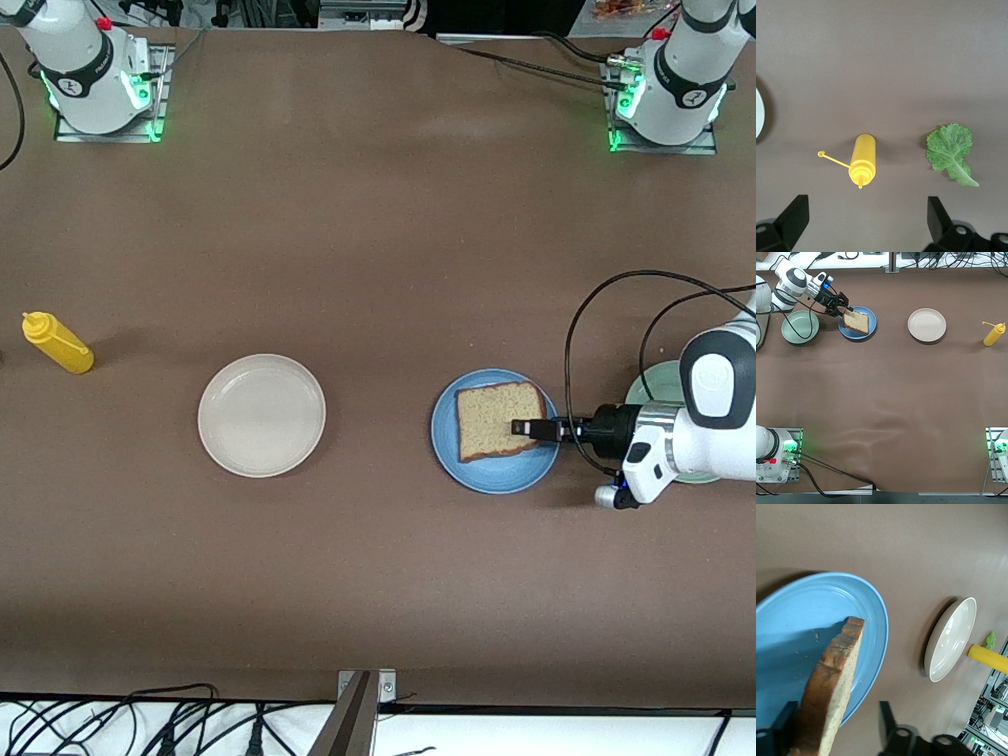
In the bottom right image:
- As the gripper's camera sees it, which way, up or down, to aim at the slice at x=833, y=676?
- Up
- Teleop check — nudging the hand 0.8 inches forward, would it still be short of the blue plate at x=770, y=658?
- Yes
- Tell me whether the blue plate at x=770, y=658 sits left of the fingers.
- Yes
